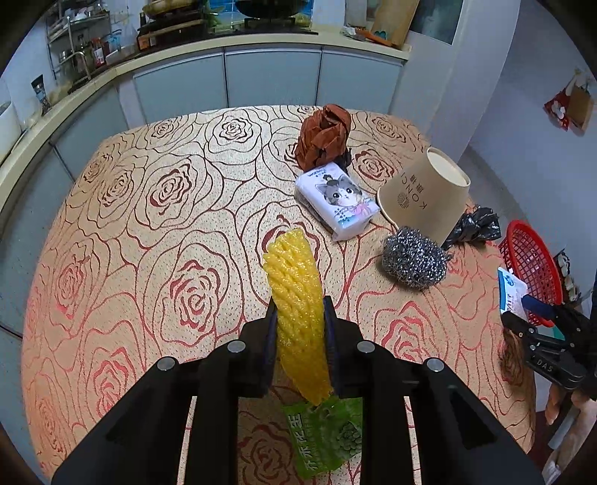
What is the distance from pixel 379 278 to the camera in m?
0.195

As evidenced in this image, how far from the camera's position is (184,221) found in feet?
0.702

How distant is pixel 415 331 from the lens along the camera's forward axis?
171mm

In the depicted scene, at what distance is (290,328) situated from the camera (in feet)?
0.345

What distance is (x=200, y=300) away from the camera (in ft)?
0.569

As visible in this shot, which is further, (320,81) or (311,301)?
(320,81)

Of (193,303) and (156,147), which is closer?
(193,303)

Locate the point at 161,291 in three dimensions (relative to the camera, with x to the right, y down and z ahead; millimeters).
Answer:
(-119, 38, 173)

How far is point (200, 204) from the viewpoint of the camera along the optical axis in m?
0.226

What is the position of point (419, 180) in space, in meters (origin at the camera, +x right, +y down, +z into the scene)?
(0.106, -0.058, 0.174)

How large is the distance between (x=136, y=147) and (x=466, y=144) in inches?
48.32

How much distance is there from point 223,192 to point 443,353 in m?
0.272

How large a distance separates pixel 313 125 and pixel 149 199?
203mm

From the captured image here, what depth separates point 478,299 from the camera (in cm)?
18.7

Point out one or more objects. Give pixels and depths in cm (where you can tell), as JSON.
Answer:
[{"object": "green wrapper", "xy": [327, 435], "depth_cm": 11.2}, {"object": "steel scourer", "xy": [414, 258], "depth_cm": 16.6}, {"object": "rose-patterned tablecloth", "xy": [149, 231], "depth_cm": 20.5}, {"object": "yellow foam net", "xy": [297, 313]}]

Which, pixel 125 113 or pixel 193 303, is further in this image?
pixel 125 113

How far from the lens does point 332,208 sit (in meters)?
0.196

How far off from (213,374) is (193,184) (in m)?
0.232
